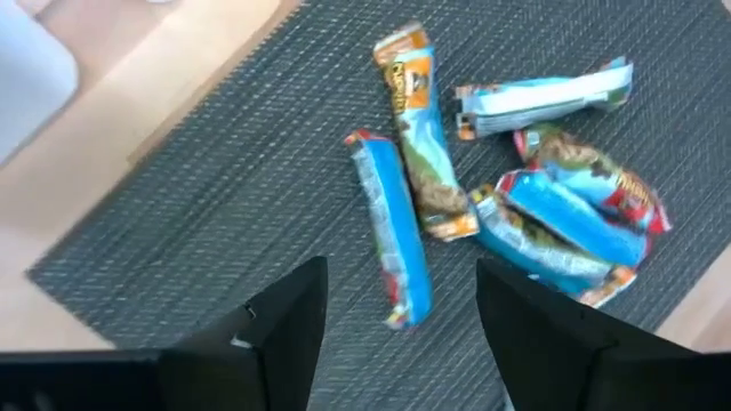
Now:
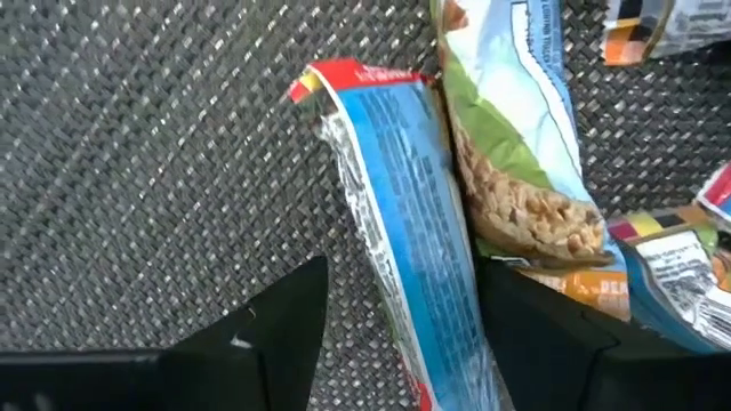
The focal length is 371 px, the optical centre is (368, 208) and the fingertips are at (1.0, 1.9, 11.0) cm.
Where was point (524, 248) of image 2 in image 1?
[439, 208]
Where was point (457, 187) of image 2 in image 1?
[409, 188]
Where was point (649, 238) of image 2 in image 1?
[479, 201]
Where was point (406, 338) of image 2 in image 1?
[389, 251]
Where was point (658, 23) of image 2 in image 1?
[475, 125]
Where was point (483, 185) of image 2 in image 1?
[420, 185]
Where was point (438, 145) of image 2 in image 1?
[399, 164]
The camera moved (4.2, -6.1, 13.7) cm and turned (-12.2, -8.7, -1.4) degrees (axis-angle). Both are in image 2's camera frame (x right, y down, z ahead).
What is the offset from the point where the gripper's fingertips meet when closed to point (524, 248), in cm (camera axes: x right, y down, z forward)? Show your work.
Match in image 1: (439, 208)
Lens distortion: small
Without the rotation = (439, 208) rotated by (12.2, 8.7, 1.4) degrees = (503, 129)
Shift in y = 129 - 248 = -119 px
Pixels from centre = 129 - 208 = -79 px
Depth = (focal length * move down - pixels from centre * move ahead) / shift = (371 * (-6.1) - (-79) * 13.7) / (-119) = (-2263.1 - (-1082.3)) / (-119) = -1180.8 / (-119) = 9.9 cm
Right of the camera = (x - centre x) * depth / focal length = (524 - 368) * 9.9 / 371 = 4.2 cm
Down from the camera = (y - centre y) * depth / focal length = (248 - 208) * 9.9 / 371 = 1.1 cm
Offset = (right, down, depth) - fingertips = (4.2, 1.1, 9.9) - (1.0, 1.9, 11.0) = (3.2, -0.8, -1.1) cm
Between the fingers? maybe
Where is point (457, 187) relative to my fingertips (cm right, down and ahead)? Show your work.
Match in image 1: (409, 188)
Lens distortion: small
Without the rotation = (409, 188) rotated by (12.2, 8.7, 1.4) degrees = (472, 106)
Shift in y = 106 - 187 = -81 px
Pixels from centre = 106 - 208 = -102 px
Depth = (focal length * move down - pixels from centre * move ahead) / shift = (371 * (-6.1) - (-102) * 13.7) / (-81) = (-2263.1 - (-1397.4)) / (-81) = -865.7 / (-81) = 10.7 cm
Right of the camera = (x - centre x) * depth / focal length = (457 - 368) * 10.7 / 371 = 2.6 cm
Down from the camera = (y - centre y) * depth / focal length = (187 - 208) * 10.7 / 371 = -0.6 cm
Offset = (right, down, depth) - fingertips = (2.6, -0.6, 10.7) - (1.0, 1.9, 11.0) = (1.6, -2.5, -0.3) cm
Between the fingers? no
